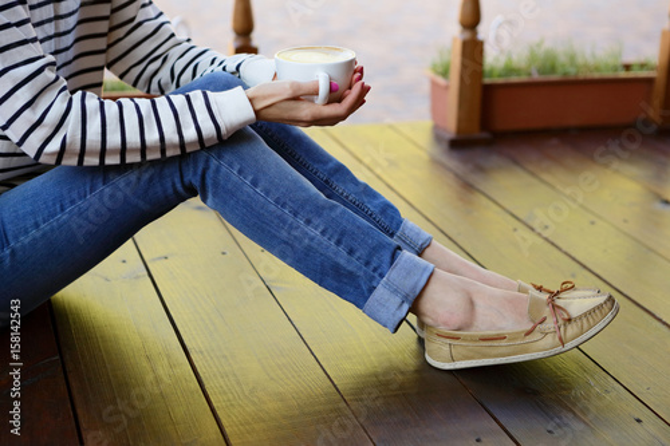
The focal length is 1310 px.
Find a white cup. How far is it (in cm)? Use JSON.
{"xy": [318, 68], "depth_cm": 172.5}
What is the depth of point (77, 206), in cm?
172.7
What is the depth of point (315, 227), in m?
1.749
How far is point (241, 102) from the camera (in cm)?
172.1
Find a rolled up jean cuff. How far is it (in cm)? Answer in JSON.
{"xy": [398, 291], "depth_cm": 176.8}
